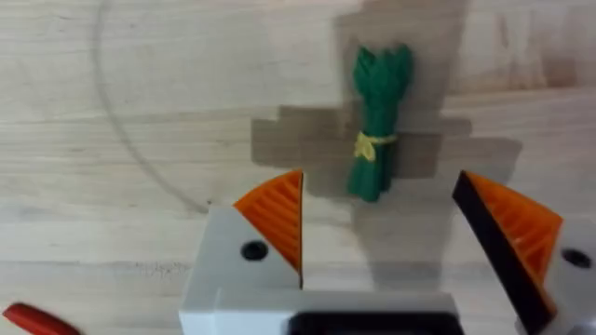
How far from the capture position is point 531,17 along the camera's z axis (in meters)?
0.193

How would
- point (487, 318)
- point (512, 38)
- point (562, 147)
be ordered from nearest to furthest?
point (512, 38) < point (562, 147) < point (487, 318)

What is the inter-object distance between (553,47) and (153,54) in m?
0.248

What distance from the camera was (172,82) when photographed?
0.232 meters

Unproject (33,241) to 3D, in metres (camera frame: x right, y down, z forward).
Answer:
(-0.246, 0.066, 0.317)

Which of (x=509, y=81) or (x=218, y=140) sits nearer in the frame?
(x=509, y=81)

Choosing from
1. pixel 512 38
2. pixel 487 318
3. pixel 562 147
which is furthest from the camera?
pixel 487 318

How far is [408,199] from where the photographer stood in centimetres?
25.4

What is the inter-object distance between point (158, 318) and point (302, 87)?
28.3cm

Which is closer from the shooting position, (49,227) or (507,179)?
(507,179)

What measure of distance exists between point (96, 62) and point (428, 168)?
243mm

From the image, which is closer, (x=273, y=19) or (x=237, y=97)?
(x=273, y=19)

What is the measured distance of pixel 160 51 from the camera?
0.224 metres

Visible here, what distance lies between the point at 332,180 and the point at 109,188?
0.601 ft

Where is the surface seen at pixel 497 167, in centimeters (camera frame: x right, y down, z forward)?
(14.1, -0.3, 23.6)

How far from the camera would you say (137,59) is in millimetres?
227

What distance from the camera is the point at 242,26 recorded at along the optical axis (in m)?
0.211

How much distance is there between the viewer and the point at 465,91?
0.706ft

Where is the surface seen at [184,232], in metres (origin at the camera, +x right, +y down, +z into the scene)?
(-0.095, 0.053, 0.292)

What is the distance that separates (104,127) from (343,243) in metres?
0.206

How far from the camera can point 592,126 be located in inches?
8.53

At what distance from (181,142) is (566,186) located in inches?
10.90

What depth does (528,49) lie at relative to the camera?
20.1 centimetres
